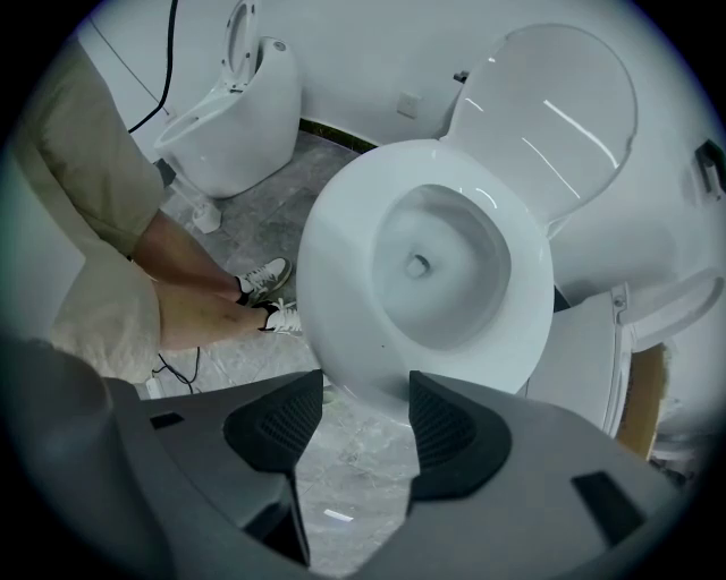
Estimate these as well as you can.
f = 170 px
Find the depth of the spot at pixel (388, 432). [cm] About 51.1 cm.
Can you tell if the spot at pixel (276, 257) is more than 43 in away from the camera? no
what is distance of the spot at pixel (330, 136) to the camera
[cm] Depth: 82.6 cm.
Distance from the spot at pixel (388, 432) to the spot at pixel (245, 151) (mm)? About 1270 mm.
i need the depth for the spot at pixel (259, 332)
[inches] 22.0 in or so.
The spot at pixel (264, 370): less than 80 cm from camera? yes
